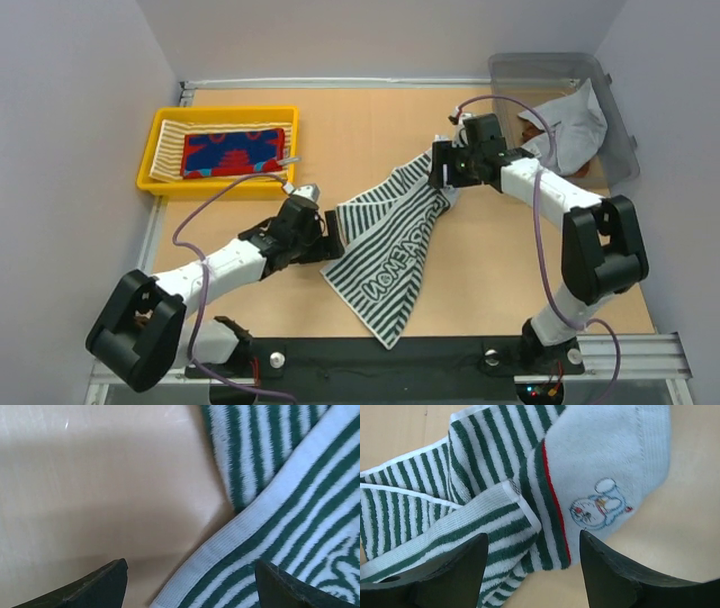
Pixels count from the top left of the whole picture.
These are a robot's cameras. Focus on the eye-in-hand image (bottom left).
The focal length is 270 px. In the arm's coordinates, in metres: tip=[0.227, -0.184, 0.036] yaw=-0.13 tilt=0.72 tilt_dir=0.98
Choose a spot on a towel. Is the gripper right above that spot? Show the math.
Towel: at (307, 505)
Where the gripper would land: (176, 550)
Offset right in the image ≈ 0.092 m
Offset up in the image ≈ 0.027 m
Image right, in the arm's axes = (cos(yaw), sin(yaw)) = (cos(-0.13), sin(-0.13)) = (0.992, -0.130)
Image up, in the arm's axes = (-sin(yaw), cos(yaw)) = (0.130, 0.992)
Move = offset right · image right + offset up · image up = 0.092 · (0.992, -0.130) + 0.027 · (0.130, 0.992) = (0.095, 0.015) m
Target = tip + move = (0.227, -0.184) + (0.095, 0.015) = (0.322, -0.169) m
Distance to move = √(0.095² + 0.015²) = 0.096 m
Lined up (within 0.02 m)? 0.096 ≥ 0.02, so no
